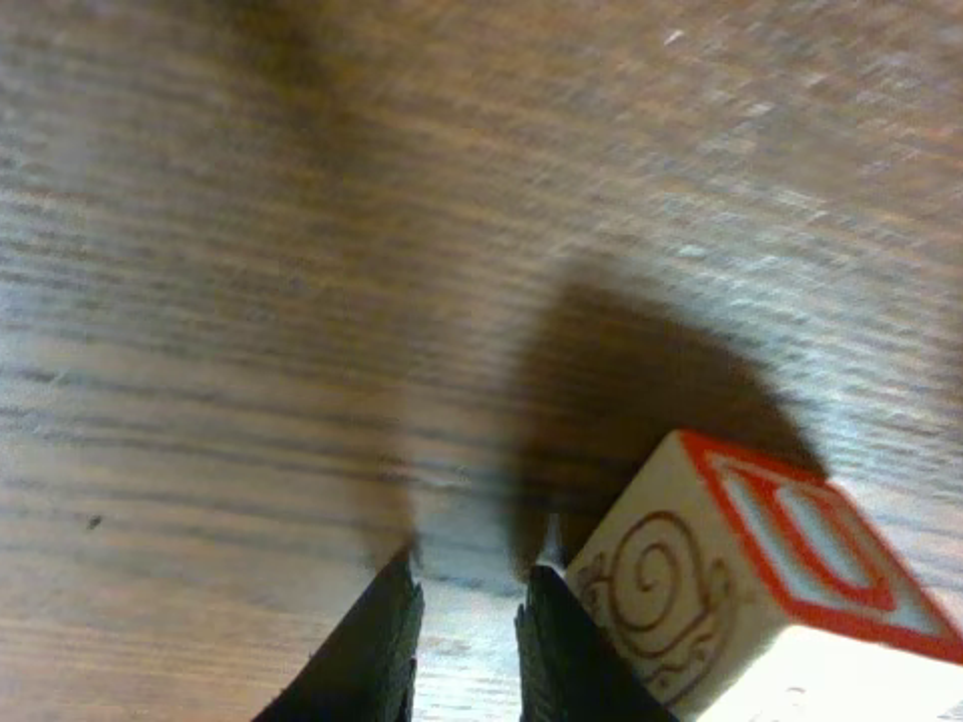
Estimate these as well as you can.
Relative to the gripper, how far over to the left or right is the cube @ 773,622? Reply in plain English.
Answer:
0.031 m to the right to line up with the cube @ 773,622.
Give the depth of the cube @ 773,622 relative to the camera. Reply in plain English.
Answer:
Somewhere near 0.065 m.
